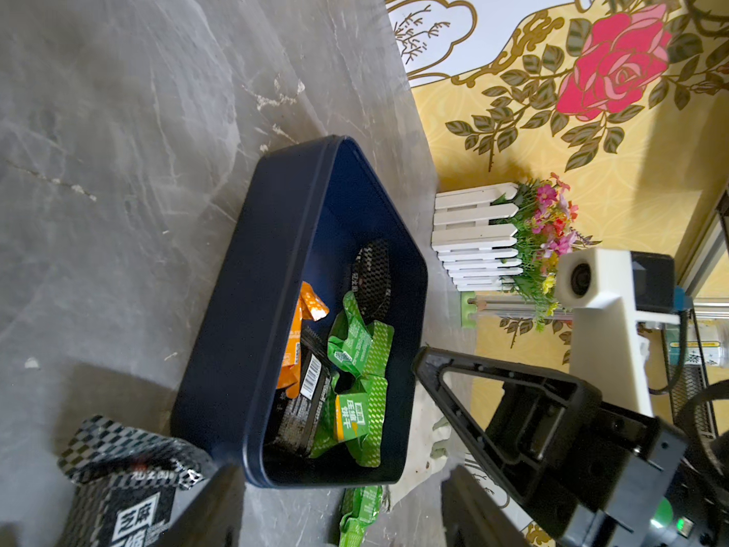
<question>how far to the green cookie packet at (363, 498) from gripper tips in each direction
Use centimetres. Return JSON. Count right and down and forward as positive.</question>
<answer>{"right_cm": 2.4, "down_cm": 20.8, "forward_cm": 13.3}</answer>
